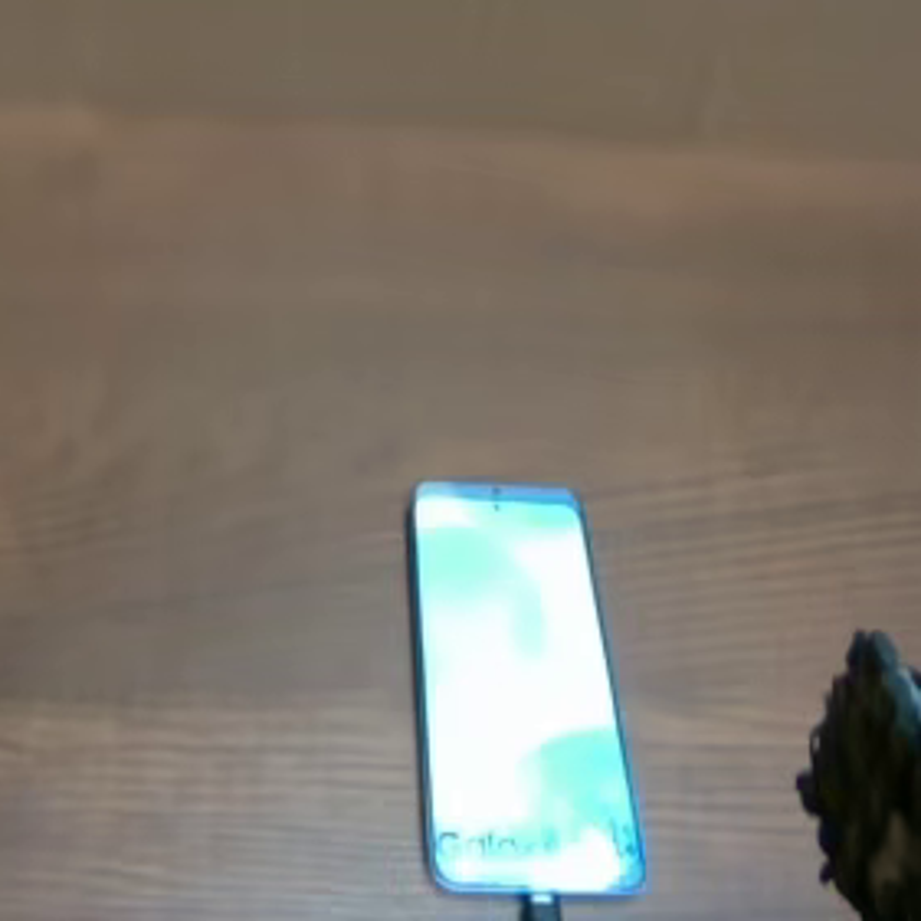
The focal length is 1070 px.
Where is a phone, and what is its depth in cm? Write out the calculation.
Pixel: (522, 758)
Edge pixels: (420, 694), (610, 683)
Size in pixels = √((610 - 420)² + (694 - 683)²) = 190 px
Actual size ≈ 7.4 cm
Distance = focal length · actual size / size in pixels = 1070 · 7.4 / 190 = 41.7 cm
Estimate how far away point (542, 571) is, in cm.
44.0
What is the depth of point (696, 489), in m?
0.487
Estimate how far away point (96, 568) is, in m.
0.428
